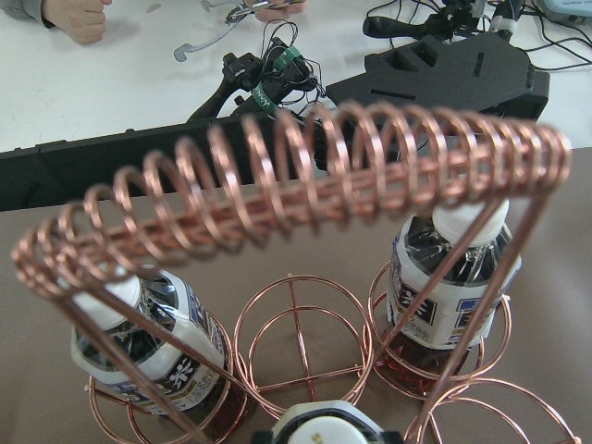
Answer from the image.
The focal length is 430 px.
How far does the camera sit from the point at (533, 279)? Along the camera's viewing axis, the point at (533, 279) is 0.397 meters out.
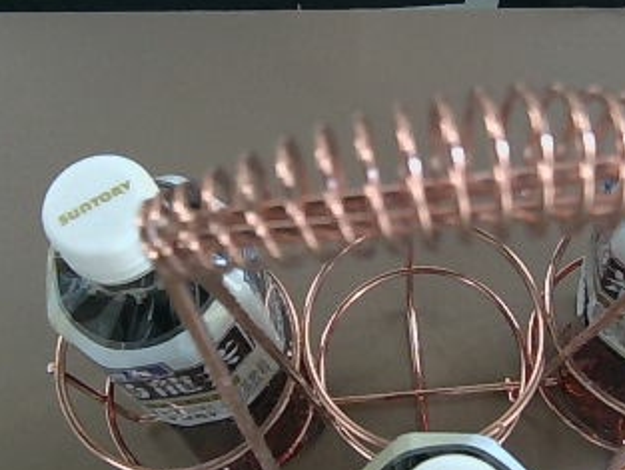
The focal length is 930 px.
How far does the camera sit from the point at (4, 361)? Along the camera's viewing axis, the point at (4, 361) is 0.455 meters out.
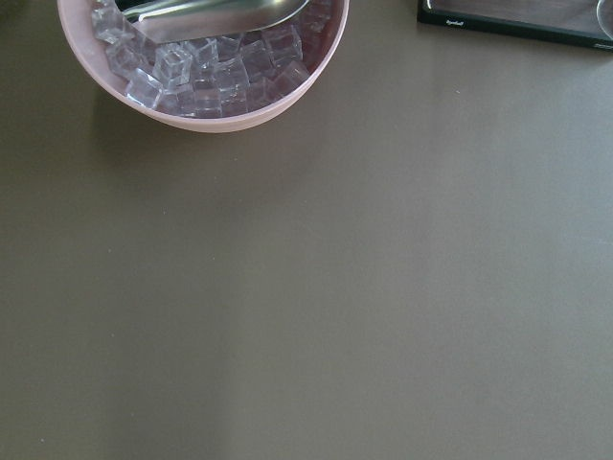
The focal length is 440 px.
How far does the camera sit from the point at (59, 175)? Along the camera's viewing axis, the point at (59, 175) is 0.377 meters out.
